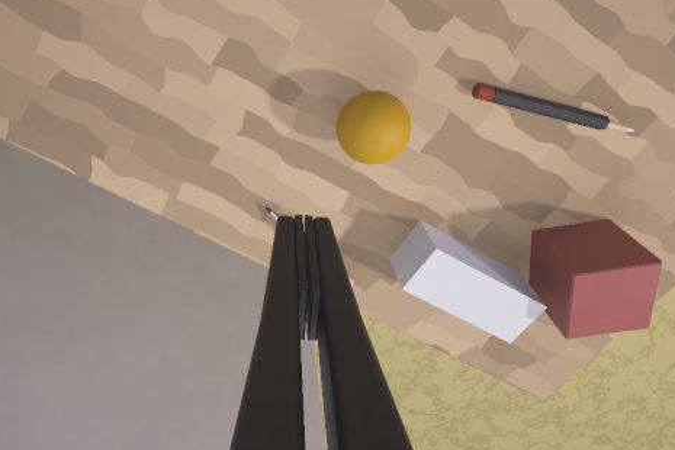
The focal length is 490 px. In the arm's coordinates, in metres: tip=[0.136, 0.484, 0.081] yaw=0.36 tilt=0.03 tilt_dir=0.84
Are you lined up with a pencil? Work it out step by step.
Pencil: pixel (546, 108)
Going straight down, the gripper lands at: (285, 100)
Gap right in the image ≈ 0.155 m
Gap up in the image ≈ 0.001 m
Image right, in the arm's axes = (cos(yaw), sin(yaw)) = (cos(0.36), sin(0.36)) = (0.936, 0.352)
Image up, in the arm's axes = (-sin(yaw), cos(yaw)) = (-0.352, 0.936)
Move = gap right × image right + gap up × image up = 0.155 × (0.936, 0.352) + 0.001 × (-0.352, 0.936) = (0.145, 0.055) m
Goal = tip + move = (0.136, 0.484) + (0.145, 0.055) = (0.281, 0.539) m
Length of the move = √(0.145² + 0.055²) = 0.155 m
Lined up (within 0.02 m)? 0.155 ≥ 0.02, so no
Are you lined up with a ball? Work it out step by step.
Ball: pixel (373, 127)
Going straight down, the gripper lands at: (285, 100)
Gap right in the image ≈ 0.045 m
Gap up in the image ≈ -0.002 m
Image right, in the arm's axes = (cos(yaw), sin(yaw)) = (cos(0.36), sin(0.36)) = (0.936, 0.352)
Image up, in the arm's axes = (-sin(yaw), cos(yaw)) = (-0.352, 0.936)
Move = gap right × image right + gap up × image up = 0.045 × (0.936, 0.352) + (-0.002) × (-0.352, 0.936) = (0.043, 0.014) m
Goal = tip + move = (0.136, 0.484) + (0.043, 0.014) = (0.179, 0.498) m
Length of the move = √(0.043² + 0.014²) = 0.045 m
Lined up (within 0.02 m)? 0.045 ≥ 0.02, so no
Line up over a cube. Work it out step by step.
Cube: pixel (592, 277)
Going straight down, the gripper lands at: (285, 100)
Gap right in the image ≈ 0.186 m
Gap up in the image ≈ -0.090 m
Image right, in the arm's axes = (cos(yaw), sin(yaw)) = (cos(0.36), sin(0.36)) = (0.936, 0.352)
Image up, in the arm's axes = (-sin(yaw), cos(yaw)) = (-0.352, 0.936)
Move = gap right × image right + gap up × image up = 0.186 × (0.936, 0.352) + (-0.090) × (-0.352, 0.936) = (0.206, -0.019) m
Goal = tip + move = (0.136, 0.484) + (0.206, -0.019) = (0.342, 0.465) m
Length of the move = √(0.206² + (-0.019)²) = 0.207 m
Lined up to begin with (within 0.02 m)? 0.207 ≥ 0.02, so no
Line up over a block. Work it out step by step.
Block: pixel (465, 282)
Going straight down, the gripper lands at: (285, 100)
Gap right in the image ≈ 0.119 m
Gap up in the image ≈ -0.108 m
Image right, in the arm's axes = (cos(yaw), sin(yaw)) = (cos(0.36), sin(0.36)) = (0.936, 0.352)
Image up, in the arm's axes = (-sin(yaw), cos(yaw)) = (-0.352, 0.936)
Move = gap right × image right + gap up × image up = 0.119 × (0.936, 0.352) + (-0.108) × (-0.352, 0.936) = (0.149, -0.059) m
Goal = tip + move = (0.136, 0.484) + (0.149, -0.059) = (0.285, 0.425) m
Length of the move = √(0.149² + (-0.059)²) = 0.160 m
Lined up to begin with (within 0.02 m)? 0.160 ≥ 0.02, so no
